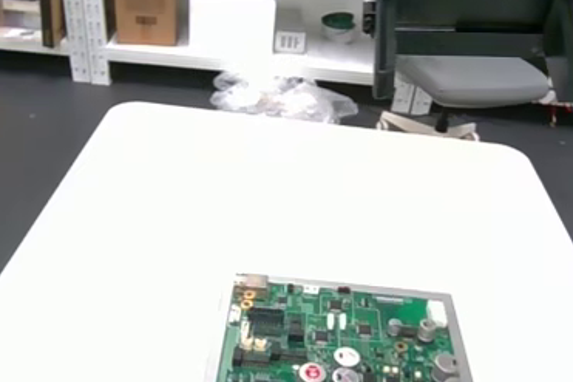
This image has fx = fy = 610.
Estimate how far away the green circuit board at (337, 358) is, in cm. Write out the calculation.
Physical size ~ 17.2 cm
Edges: (221, 347), (459, 370)
Size in the image = sqrt((459 - 221)**2 + (370 - 347)**2) = 239 px
Depth = focal length * physical size / size in the image = 610 * 17.2 / 239 = 43.9 cm
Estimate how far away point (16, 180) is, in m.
2.032
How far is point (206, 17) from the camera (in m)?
2.534
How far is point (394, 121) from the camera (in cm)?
255.1
